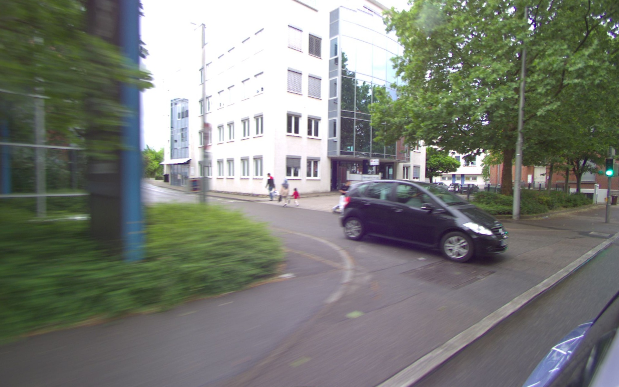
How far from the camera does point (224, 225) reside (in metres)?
5.46

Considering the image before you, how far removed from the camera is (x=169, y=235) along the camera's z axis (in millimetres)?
5056

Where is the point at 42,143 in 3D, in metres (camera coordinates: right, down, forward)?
(-7.03, -1.19, 8.55)

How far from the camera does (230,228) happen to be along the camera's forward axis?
5.16 metres

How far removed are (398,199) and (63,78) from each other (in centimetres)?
786

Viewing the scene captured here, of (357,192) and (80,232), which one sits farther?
(357,192)

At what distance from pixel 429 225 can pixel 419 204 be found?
131 centimetres

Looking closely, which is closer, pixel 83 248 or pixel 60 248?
pixel 60 248

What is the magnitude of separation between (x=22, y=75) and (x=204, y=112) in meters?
5.00

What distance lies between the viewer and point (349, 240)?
8.03 meters

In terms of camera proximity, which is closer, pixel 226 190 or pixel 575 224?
pixel 575 224

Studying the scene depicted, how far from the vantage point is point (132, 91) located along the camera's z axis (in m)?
3.88

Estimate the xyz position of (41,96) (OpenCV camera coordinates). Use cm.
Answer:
(-552, -187, 668)

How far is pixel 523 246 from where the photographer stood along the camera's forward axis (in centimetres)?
806

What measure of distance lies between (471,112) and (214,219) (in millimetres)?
14262

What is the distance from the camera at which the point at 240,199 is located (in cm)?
2286

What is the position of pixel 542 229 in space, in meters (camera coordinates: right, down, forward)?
(8.55, 1.37, 11.55)

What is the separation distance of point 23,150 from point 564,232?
1683cm

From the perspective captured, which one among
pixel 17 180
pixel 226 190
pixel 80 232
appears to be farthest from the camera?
pixel 226 190

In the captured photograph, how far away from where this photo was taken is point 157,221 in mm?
5906

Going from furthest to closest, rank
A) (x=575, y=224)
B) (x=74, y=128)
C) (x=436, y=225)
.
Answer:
(x=575, y=224) > (x=74, y=128) > (x=436, y=225)

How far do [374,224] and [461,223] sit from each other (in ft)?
6.51

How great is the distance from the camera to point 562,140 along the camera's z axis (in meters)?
16.8
